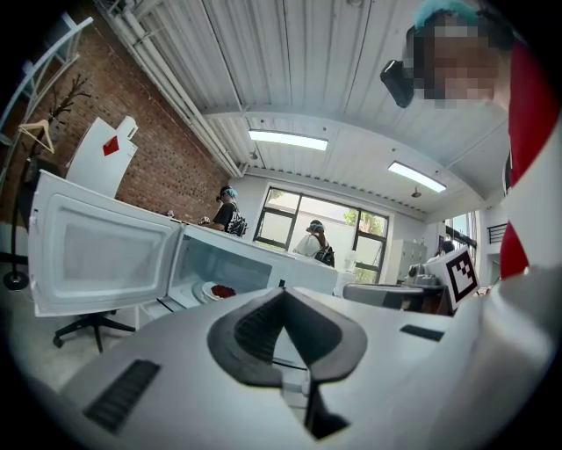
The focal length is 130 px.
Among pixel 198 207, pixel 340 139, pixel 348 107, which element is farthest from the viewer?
pixel 198 207

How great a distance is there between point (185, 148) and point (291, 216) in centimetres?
253.0

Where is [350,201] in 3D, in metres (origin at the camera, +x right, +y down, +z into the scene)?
(1.538, -0.500, 2.840)

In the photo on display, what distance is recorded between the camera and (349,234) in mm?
2896

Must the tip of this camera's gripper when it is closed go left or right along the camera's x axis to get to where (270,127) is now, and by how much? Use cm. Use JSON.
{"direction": "left", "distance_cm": 21.8}

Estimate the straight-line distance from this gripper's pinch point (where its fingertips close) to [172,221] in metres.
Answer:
0.31

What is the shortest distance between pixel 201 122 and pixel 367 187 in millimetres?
3454

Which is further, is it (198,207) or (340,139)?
(198,207)

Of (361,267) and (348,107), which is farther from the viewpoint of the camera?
(361,267)

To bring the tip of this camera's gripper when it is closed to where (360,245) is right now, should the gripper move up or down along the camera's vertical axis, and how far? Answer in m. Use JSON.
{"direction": "down", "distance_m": 0.472}

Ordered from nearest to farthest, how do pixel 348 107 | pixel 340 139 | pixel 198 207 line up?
pixel 348 107 → pixel 340 139 → pixel 198 207

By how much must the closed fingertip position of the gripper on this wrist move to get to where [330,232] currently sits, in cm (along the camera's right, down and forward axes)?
(106.7, 15.7, 284.2)

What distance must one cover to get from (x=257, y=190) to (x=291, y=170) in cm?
95.1

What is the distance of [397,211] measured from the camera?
264.6cm

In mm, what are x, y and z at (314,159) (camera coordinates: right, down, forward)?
(587, -1221, 2347)

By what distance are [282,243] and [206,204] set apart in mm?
1964

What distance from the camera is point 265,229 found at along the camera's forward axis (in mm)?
3092

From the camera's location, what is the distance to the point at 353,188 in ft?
9.24

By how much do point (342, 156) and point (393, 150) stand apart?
843mm

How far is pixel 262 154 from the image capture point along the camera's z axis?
2.59 m

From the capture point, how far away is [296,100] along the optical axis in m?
1.29

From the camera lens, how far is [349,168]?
7.439ft

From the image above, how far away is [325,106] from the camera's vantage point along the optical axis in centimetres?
127.4

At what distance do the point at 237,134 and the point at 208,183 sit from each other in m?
1.21

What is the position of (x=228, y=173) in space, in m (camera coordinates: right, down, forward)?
(-1.422, -1.283, 3.138)

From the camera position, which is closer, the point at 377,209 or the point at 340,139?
the point at 340,139

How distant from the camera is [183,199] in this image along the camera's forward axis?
2122 mm
